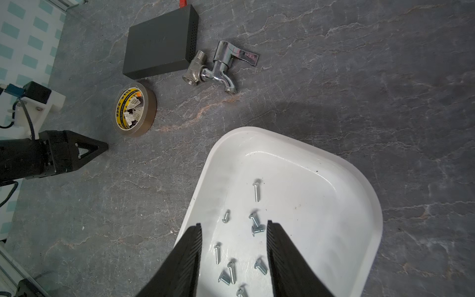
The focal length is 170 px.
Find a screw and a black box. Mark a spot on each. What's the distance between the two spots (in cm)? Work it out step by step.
Screw: pixel (230, 264), depth ≈ 22.1 cm
Black box: pixel (160, 50), depth ≈ 31.2 cm
Offset in the image plane ≈ 33.9 cm
Depth offset = 31.2 - 22.1 = 9.1 cm
Straight-line distance = sqrt(offset in the image plane^2 + depth offset^2) = sqrt(33.9^2 + 9.1^2) = 35.1 cm
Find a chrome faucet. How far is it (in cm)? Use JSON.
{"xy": [198, 73], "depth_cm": 26.8}
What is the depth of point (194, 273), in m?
0.085
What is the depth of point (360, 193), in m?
0.139
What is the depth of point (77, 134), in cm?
31.2
